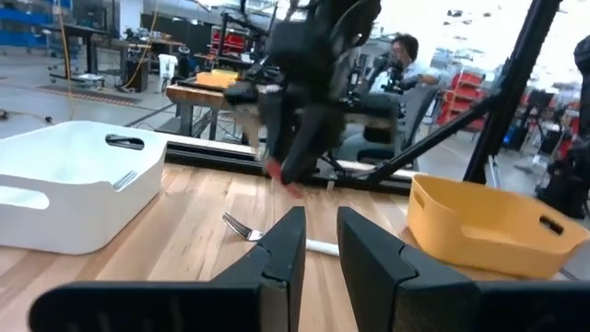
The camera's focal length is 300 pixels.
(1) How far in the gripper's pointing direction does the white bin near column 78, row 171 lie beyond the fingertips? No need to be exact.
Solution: Around 0.30 m
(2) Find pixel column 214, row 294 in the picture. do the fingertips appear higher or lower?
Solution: Higher
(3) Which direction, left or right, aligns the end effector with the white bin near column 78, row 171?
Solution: Left
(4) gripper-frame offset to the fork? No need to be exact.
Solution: Left 0.07 m / down 0.15 m / forward 0.23 m
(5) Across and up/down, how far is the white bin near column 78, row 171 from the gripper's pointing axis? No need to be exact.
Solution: Left 0.32 m / down 0.09 m
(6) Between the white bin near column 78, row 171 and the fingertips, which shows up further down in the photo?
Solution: The fingertips
